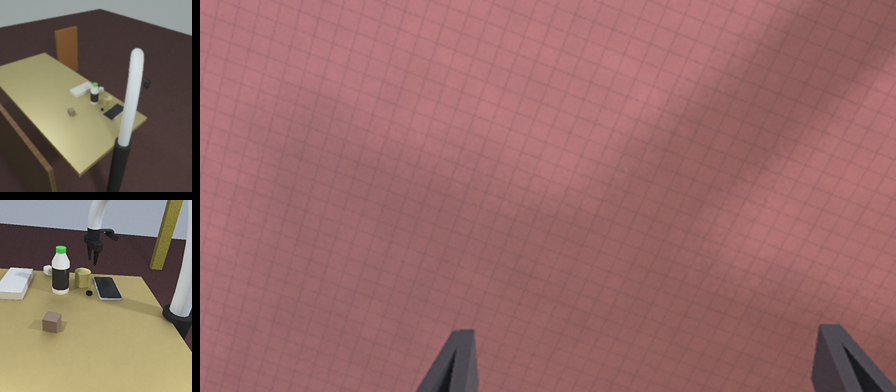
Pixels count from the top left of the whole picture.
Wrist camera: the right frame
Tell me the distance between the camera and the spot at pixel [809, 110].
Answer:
Close to 37.0 inches.
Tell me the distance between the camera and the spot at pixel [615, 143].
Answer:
Close to 38.5 inches.
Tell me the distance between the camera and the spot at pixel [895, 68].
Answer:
Close to 35.9 inches.
